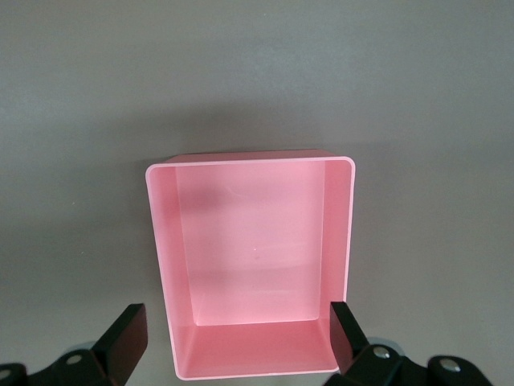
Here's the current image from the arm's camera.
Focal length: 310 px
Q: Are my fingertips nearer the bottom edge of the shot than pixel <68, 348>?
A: no
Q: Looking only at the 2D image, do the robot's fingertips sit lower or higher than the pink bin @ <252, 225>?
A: lower
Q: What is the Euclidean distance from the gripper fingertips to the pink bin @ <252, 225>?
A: 0.318 m
